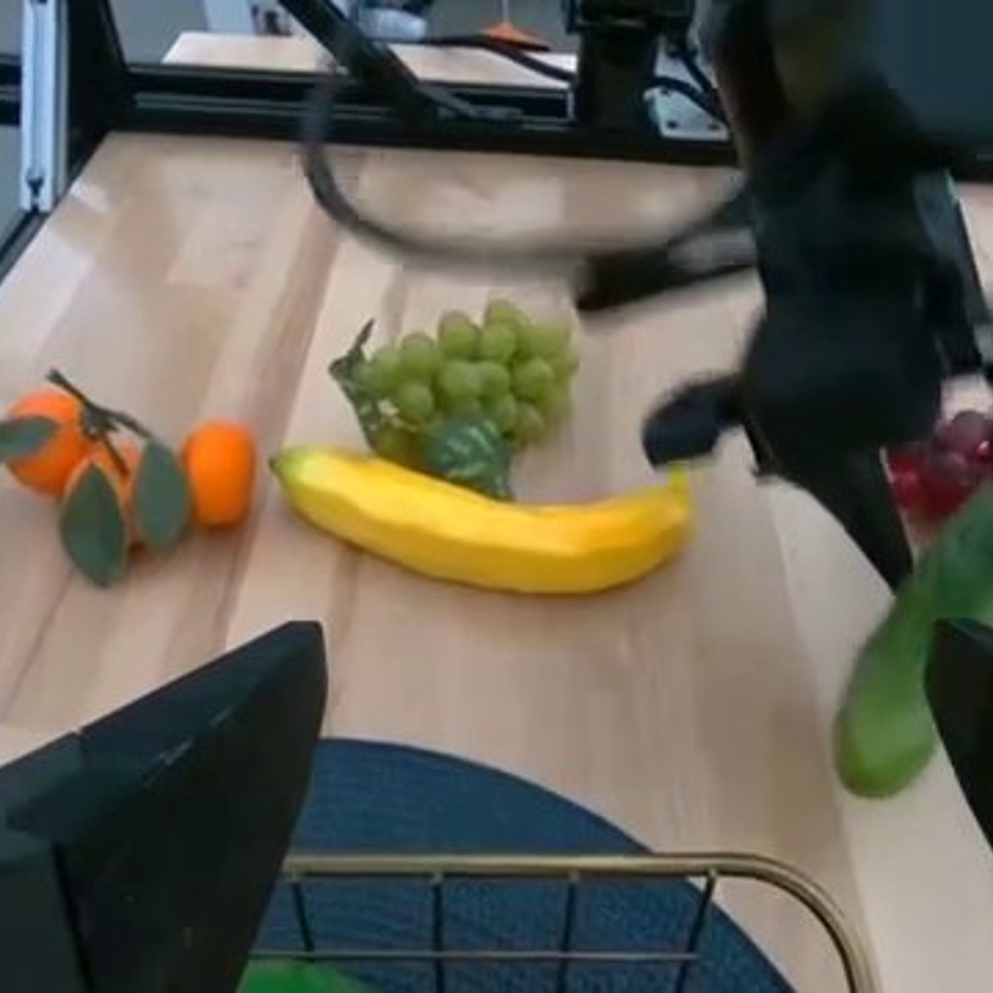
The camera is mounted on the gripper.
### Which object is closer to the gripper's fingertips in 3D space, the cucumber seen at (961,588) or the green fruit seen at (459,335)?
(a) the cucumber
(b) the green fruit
a

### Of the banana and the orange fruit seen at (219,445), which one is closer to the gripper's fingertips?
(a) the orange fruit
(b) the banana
b

